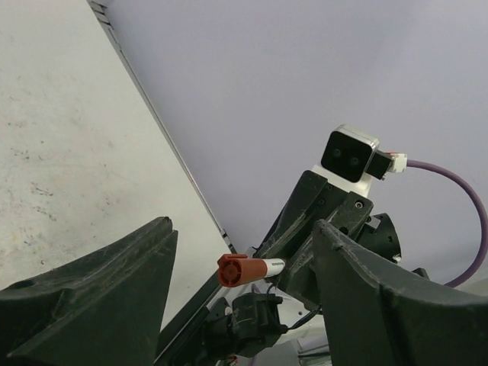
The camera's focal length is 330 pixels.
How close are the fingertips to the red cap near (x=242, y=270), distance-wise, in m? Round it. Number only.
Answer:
0.02
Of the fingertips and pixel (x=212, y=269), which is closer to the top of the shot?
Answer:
the fingertips
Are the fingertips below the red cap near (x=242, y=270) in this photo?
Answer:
no
